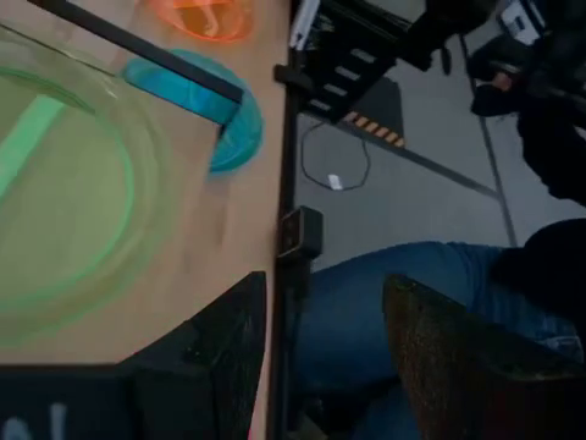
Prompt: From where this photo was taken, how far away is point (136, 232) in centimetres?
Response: Approximately 20.1 cm

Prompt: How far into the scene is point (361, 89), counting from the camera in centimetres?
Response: Approximately 79.0 cm

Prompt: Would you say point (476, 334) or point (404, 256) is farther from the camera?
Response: Point (404, 256)

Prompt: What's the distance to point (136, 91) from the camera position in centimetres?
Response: Approximately 24.1 cm

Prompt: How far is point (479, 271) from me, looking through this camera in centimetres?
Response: Approximately 66.1 cm

